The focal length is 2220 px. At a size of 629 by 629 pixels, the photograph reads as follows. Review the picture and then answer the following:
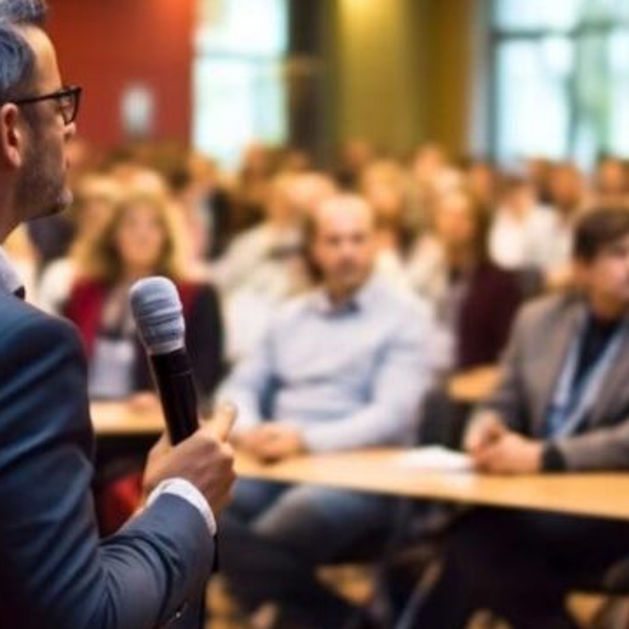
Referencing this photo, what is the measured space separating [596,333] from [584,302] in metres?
0.09

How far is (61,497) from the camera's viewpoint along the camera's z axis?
1.85m

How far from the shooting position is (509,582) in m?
5.45

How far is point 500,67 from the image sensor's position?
72.7ft

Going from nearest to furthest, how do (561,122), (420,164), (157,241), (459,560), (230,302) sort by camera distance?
(459,560), (157,241), (230,302), (420,164), (561,122)

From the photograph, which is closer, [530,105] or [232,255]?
[232,255]

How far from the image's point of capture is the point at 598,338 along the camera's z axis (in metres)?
5.66

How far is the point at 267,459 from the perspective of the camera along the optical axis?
5.53 m

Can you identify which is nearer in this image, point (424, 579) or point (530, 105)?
point (424, 579)

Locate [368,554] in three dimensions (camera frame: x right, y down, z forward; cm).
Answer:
(14, 64, 592)

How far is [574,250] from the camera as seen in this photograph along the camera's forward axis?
5658 millimetres

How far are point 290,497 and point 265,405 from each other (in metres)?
0.45

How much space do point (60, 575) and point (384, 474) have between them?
3.43m

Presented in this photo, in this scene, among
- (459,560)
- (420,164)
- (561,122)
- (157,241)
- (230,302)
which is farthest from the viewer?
(561,122)

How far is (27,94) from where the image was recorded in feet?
6.50

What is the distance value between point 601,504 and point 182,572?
113 inches

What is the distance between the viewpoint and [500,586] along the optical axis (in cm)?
546

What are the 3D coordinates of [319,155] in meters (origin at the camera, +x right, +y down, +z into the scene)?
(0.05, -1.44, 20.21)

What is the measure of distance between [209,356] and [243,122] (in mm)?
13895

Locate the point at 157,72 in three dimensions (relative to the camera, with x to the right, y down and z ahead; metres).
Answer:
(-1.29, -1.99, 18.17)

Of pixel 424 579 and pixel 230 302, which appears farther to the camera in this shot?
pixel 230 302

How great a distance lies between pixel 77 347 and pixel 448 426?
444cm

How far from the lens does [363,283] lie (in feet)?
20.4
